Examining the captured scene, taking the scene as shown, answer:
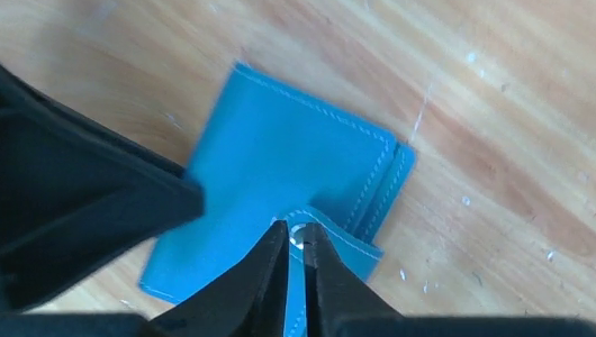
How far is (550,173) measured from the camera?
185 mm

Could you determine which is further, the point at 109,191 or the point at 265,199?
the point at 265,199

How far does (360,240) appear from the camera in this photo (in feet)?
0.625

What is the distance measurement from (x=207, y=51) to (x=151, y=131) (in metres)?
0.043

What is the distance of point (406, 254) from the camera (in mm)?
198

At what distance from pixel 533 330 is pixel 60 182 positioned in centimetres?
15.2

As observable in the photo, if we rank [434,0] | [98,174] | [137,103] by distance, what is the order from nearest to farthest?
1. [98,174]
2. [434,0]
3. [137,103]

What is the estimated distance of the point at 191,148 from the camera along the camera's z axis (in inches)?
8.25

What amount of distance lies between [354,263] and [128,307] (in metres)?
0.109

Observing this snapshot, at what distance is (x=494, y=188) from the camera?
189mm

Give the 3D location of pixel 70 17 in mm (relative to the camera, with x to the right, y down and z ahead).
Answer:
(-99, -66, 213)

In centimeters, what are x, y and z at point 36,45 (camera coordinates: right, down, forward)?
(-11.5, -5.4, 21.7)

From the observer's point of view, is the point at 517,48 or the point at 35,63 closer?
the point at 517,48

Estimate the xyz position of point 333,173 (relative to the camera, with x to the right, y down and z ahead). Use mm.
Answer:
(14, 2, 188)

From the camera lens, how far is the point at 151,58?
20.9 centimetres

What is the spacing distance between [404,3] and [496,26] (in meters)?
0.037

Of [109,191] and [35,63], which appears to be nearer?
[109,191]

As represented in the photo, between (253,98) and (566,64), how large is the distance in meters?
0.121

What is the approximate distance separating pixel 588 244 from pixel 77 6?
0.770 ft

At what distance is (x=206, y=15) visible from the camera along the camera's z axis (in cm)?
20.3

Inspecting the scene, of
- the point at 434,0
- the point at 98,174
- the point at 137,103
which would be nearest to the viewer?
the point at 98,174

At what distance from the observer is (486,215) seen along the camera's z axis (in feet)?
0.627

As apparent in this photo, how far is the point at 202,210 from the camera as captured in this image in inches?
7.93
